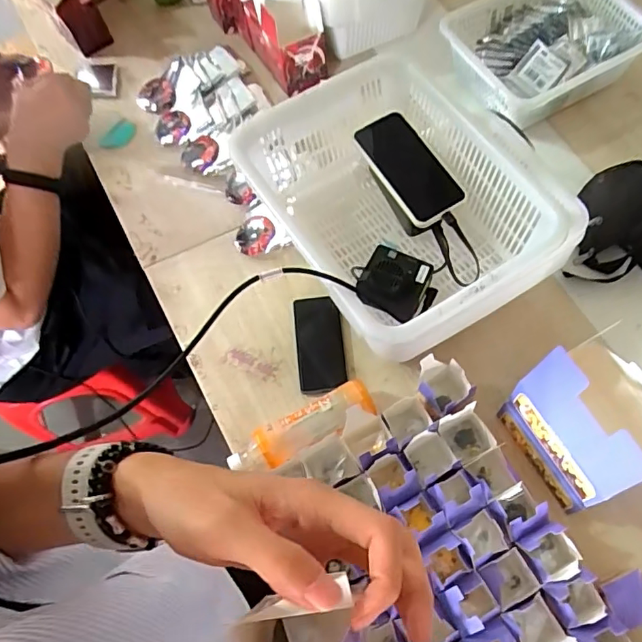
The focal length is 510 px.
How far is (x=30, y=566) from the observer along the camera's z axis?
0.342 meters

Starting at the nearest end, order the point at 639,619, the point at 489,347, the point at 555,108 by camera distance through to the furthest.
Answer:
the point at 639,619 < the point at 489,347 < the point at 555,108

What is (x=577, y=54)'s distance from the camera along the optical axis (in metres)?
1.005

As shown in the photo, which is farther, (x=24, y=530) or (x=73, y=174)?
(x=73, y=174)

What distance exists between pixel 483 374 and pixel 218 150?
62.8cm

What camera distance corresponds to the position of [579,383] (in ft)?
1.801

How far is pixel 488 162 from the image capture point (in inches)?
25.37

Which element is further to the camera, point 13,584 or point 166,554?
point 166,554

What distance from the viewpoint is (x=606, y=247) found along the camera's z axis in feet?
2.746

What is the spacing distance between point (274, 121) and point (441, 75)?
0.570 meters

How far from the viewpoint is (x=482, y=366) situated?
0.846 meters

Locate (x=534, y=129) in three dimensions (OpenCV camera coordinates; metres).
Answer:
(0.428, -0.373, 1.022)

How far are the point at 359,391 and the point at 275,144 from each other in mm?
338

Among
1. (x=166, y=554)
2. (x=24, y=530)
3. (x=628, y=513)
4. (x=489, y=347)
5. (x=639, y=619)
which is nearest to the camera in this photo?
(x=24, y=530)

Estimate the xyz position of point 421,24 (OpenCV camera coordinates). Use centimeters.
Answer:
(23.8, -65.2, 123.3)

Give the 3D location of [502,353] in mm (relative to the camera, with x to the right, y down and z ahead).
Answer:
(317, 58, 849)

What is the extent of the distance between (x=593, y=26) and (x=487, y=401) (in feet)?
2.665

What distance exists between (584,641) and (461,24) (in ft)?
3.547

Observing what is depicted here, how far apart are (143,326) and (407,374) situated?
0.608 metres

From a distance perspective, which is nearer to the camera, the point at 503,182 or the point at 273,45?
the point at 503,182

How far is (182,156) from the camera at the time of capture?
41.48 inches

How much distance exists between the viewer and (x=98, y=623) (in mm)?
326

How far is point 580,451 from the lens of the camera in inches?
22.50
